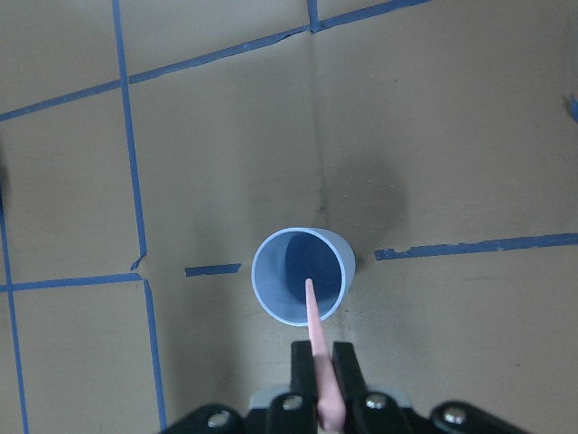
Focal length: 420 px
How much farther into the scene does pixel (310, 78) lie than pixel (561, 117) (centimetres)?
Roughly 7.5 cm farther from the camera.
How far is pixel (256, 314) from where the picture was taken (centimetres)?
46.1 cm, roughly.
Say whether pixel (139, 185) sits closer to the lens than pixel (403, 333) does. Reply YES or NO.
NO.
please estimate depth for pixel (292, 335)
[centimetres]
44.7 cm.
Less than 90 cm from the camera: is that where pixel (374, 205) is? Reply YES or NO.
YES.
